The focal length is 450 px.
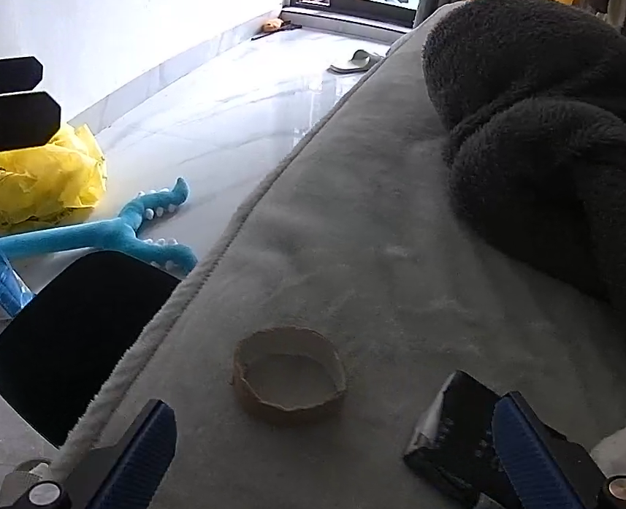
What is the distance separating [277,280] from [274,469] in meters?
0.116

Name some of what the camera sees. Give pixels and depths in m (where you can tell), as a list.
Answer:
- cardboard tape ring (288, 375)
- blue toy (129, 235): 0.862 m
- yellow bag (42, 180): 0.858 m
- black box (455, 439): 0.181 m
- grey blanket (554, 133): 0.242 m

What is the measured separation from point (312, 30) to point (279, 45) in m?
0.299

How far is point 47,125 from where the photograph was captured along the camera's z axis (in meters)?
0.125

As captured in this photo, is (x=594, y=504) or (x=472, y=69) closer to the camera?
(x=594, y=504)

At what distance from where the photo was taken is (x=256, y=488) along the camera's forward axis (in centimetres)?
16.8

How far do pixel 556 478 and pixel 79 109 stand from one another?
136.4cm

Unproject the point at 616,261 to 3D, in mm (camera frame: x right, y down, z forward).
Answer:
(182, 2, 226)

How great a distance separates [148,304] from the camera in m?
0.509

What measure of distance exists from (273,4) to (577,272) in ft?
7.054

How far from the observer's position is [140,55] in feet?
4.238

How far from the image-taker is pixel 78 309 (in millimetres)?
493

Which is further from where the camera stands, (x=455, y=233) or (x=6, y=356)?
(x=6, y=356)

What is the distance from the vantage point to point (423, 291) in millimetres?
265

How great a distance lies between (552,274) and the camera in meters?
0.298

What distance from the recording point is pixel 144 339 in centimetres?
23.4

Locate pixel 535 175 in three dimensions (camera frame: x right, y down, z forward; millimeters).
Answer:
(142, -52, 261)

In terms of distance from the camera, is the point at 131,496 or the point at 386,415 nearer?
the point at 131,496
